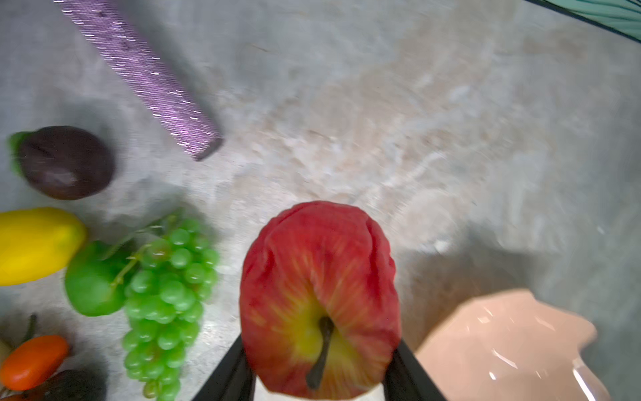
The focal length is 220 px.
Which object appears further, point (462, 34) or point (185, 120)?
point (462, 34)

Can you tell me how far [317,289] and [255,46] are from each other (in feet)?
0.880

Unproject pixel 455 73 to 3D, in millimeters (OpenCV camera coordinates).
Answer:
(174, -155, 280)

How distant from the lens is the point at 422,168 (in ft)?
0.923

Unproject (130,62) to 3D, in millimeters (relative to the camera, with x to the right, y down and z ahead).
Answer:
(-166, -120, 201)

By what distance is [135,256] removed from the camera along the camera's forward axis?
0.198 meters

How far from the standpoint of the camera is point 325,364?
73 mm

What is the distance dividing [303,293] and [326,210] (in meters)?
0.030

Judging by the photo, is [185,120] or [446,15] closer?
[185,120]

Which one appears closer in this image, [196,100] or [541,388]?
[196,100]

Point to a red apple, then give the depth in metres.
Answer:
(319, 295), 0.072 metres

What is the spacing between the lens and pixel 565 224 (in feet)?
1.024

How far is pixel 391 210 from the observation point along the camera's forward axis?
0.279 metres

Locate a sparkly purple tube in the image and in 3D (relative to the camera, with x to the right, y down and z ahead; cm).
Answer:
(145, 73), at (-15.4, -11.3, 20.3)

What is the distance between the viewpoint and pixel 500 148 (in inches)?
11.56

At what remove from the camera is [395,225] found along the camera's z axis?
0.921 feet

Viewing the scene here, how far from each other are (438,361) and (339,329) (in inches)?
12.03

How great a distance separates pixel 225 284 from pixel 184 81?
0.701 ft

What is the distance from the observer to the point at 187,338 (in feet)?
0.719
